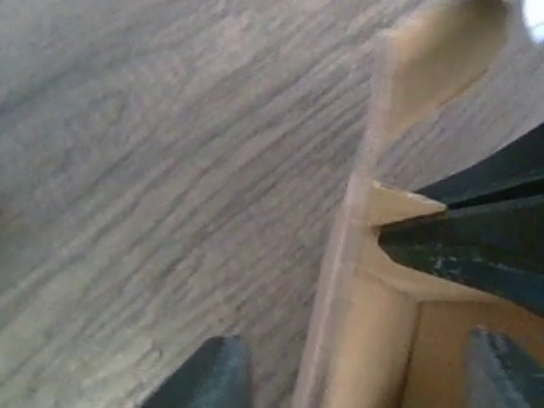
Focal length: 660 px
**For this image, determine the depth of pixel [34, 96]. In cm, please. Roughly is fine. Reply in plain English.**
About 30 centimeters.

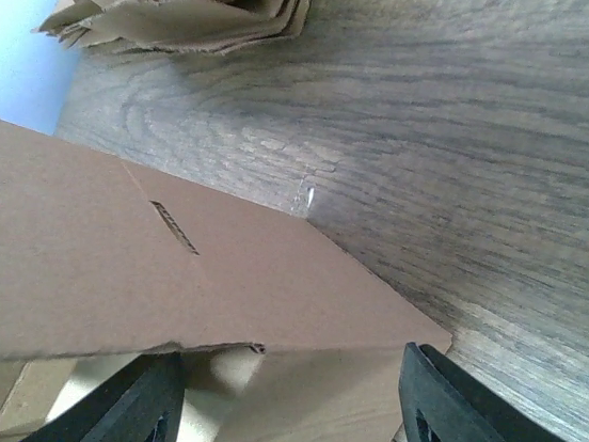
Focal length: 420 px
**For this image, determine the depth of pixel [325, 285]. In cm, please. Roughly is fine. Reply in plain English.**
About 15 centimeters.

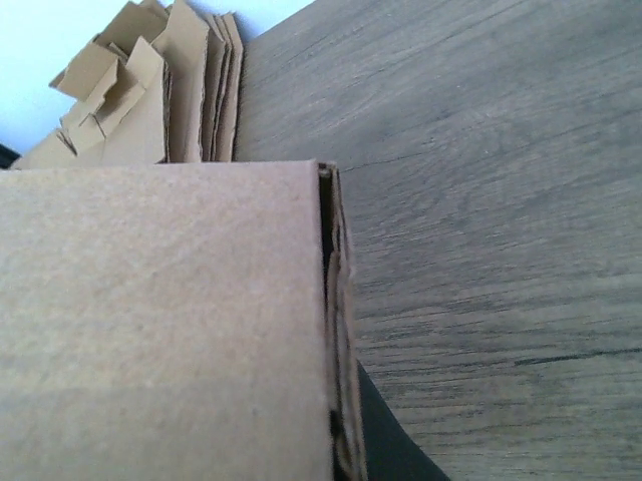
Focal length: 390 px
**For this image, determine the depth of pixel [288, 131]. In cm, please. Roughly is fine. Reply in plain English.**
About 34 centimeters.

